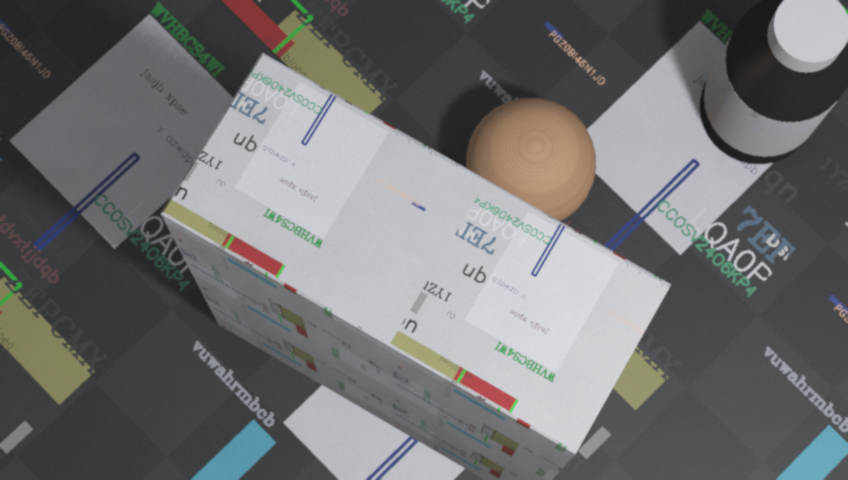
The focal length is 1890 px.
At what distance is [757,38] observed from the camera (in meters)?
0.77

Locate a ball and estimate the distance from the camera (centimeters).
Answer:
[535,154], 79.7 centimeters

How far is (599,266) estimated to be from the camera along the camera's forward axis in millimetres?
624

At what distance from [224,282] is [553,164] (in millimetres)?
170

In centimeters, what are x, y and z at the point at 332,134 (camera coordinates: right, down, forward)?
(-3.1, -3.5, 63.2)

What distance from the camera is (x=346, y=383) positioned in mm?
776

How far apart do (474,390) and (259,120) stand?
0.378 ft

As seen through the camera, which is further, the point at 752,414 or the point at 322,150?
the point at 752,414

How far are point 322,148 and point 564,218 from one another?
0.21 m

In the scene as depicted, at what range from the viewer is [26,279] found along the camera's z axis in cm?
84.0

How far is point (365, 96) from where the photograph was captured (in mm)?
860

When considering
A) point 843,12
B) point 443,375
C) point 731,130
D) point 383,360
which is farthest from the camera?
point 731,130

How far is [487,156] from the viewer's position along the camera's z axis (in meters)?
0.81

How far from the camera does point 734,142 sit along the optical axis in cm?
83.6

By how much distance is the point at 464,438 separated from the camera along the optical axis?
28.74 inches

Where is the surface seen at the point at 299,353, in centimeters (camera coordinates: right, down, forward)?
(-5.1, 4.6, 77.0)

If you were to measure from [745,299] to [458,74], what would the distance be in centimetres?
16.4
